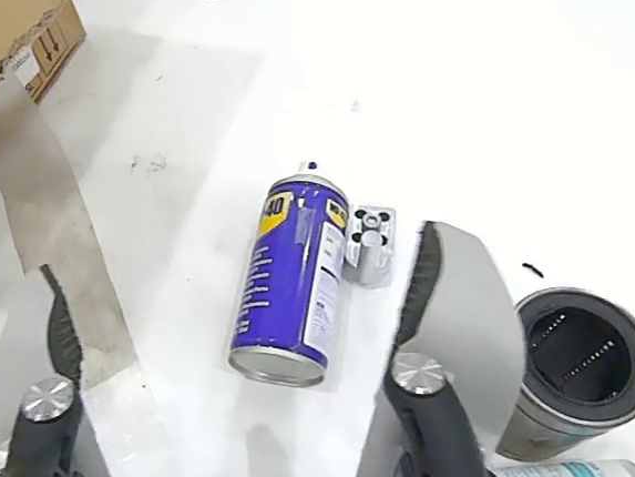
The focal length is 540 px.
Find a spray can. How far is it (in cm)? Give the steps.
Pixel: (290, 282)
Edges: (248, 265), (339, 285)
Size in the image = √((339 − 248)² + (285 − 265)²) = 93 px
Actual size ≈ 4.2 cm
Distance from the camera = focal length × actual size ÷ size in the image = 540 × 4.2 ÷ 93 = 24.4 cm
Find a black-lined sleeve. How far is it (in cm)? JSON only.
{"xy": [580, 369], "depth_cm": 19.8}
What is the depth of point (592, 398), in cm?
18.9
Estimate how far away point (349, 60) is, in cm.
36.2
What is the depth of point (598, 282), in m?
0.266
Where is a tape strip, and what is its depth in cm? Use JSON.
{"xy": [65, 232], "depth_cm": 31.6}
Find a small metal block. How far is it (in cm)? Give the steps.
Pixel: (372, 245)
Edges: (364, 286), (373, 206)
Size in the image = √((373 − 364)² + (286 − 206)²) = 81 px
Actual size ≈ 4.2 cm
Distance from the camera = focal length × actual size ÷ size in the image = 540 × 4.2 ÷ 81 = 28.0 cm
